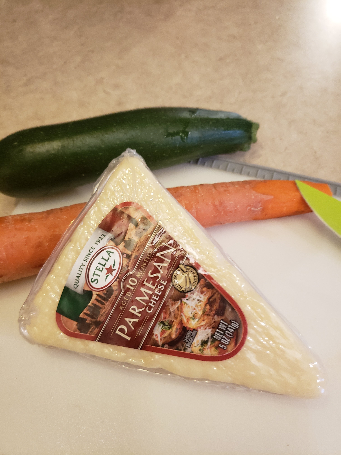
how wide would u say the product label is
1.8 inches.

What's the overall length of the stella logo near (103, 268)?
0.8 inches.

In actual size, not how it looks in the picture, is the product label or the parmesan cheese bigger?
The parmesan cheese.

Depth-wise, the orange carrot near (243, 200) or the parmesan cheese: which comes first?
The parmesan cheese.

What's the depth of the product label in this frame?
5.3 inches.

